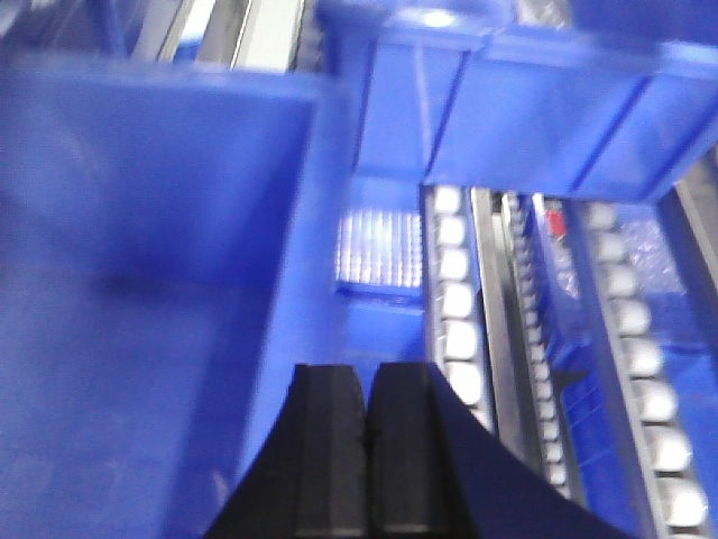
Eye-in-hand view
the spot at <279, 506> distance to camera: 7.8 cm
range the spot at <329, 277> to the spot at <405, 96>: 26.9 cm
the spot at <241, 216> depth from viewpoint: 32.3 cm
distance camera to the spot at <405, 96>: 43.4 cm
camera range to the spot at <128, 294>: 37.2 cm
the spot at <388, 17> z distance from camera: 38.6 cm
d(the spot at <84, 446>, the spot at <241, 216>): 15.6 cm
